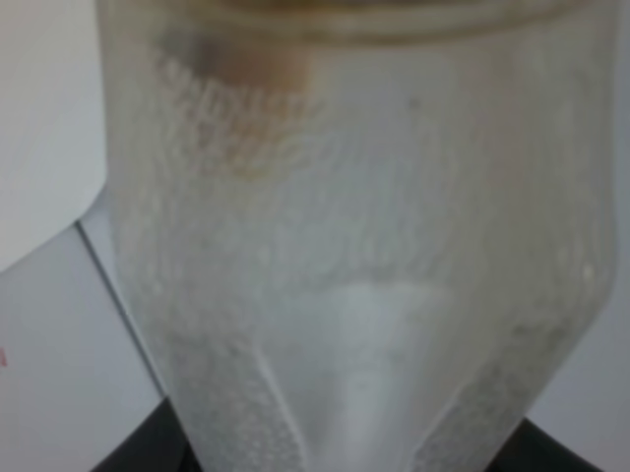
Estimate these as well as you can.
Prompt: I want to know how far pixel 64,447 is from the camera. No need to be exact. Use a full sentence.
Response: The camera sees pixel 64,447 at a depth of 13 in.

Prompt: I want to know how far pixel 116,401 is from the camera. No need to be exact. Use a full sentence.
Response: The camera sees pixel 116,401 at a depth of 13 in.

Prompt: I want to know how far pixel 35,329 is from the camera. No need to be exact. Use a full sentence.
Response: The camera sees pixel 35,329 at a depth of 15 in.

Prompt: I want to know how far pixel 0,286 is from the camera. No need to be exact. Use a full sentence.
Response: The camera sees pixel 0,286 at a depth of 14 in.

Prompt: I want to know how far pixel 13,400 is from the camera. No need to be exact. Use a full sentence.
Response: The camera sees pixel 13,400 at a depth of 14 in.

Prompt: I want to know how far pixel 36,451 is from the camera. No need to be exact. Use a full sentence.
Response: The camera sees pixel 36,451 at a depth of 13 in.

